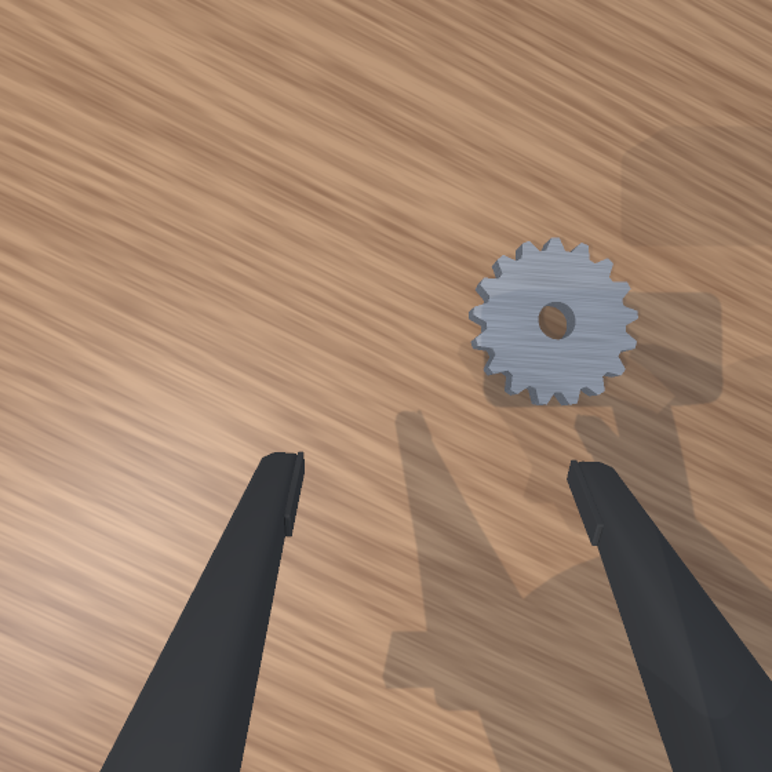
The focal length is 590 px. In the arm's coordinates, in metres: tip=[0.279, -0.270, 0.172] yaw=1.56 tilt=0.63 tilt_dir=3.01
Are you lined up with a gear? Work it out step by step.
Gear: pixel (581, 309)
Where the gripper would land if lowered vertically: (388, 449)
Error right in the picture ≈ 0.065 m
Error up in the picture ≈ 0.051 m
Picture right, in the arm's axes = (cos(yaw), sin(yaw)) = (cos(1.56), sin(1.56)) = (0.011, 1.000)
Picture up, in the arm's axes = (-sin(yaw), cos(yaw)) = (-1.000, 0.011)
Move = error right × picture right + error up × picture up = 0.065 × (0.011, 1.000) + 0.051 × (-1.000, 0.011) = (-0.050, 0.066) m
Target = tip + move = (0.279, -0.270) + (-0.050, 0.066) = (0.229, -0.204) m
Length of the move = √((-0.050)² + 0.066²) = 0.083 m
Lined up (within 0.02 m)? 0.083 ≥ 0.02, so no
